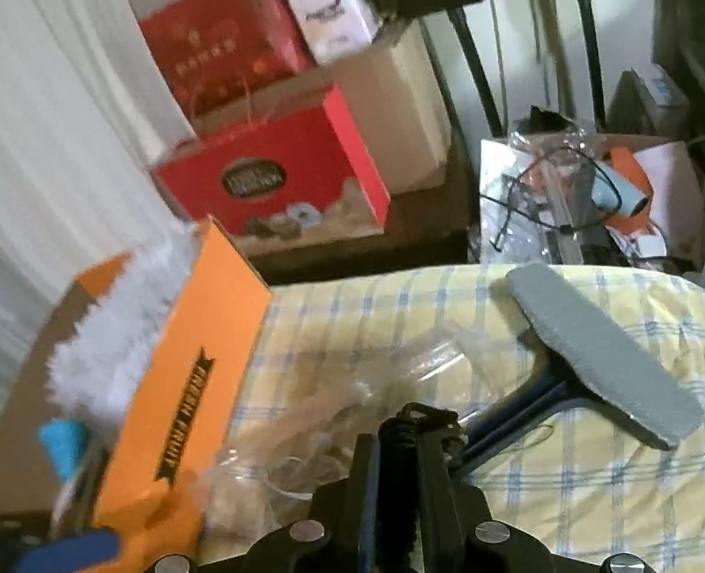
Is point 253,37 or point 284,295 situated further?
point 253,37

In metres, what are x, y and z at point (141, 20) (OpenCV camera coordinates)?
(-0.360, -0.450, 0.572)

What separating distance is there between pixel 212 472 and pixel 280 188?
0.48 meters

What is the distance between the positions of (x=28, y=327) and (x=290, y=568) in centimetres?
60.1

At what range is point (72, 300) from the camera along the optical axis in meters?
0.43

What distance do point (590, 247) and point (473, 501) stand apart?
0.51 m

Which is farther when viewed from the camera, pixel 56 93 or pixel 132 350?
pixel 56 93

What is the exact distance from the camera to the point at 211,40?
0.58 m

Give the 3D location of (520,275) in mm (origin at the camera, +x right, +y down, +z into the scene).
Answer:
(106, -9, 265)

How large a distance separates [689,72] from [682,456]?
75.9 cm

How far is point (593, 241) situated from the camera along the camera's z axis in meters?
0.50

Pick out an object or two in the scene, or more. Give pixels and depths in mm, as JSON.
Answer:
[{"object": "grey-pad squeegee", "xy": [605, 351], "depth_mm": 207}, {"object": "table", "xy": [619, 501], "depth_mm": 178}, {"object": "orange fruit box", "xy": [192, 387], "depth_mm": 283}, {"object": "little black jointed mount", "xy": [399, 501], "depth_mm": 106}]

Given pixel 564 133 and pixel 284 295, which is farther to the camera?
pixel 564 133

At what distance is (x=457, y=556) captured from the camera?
2.69 inches

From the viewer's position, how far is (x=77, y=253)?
492 mm

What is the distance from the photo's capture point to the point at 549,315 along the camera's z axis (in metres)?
0.24

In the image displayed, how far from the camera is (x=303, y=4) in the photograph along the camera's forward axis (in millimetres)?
577

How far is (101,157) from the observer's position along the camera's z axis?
1.716 ft
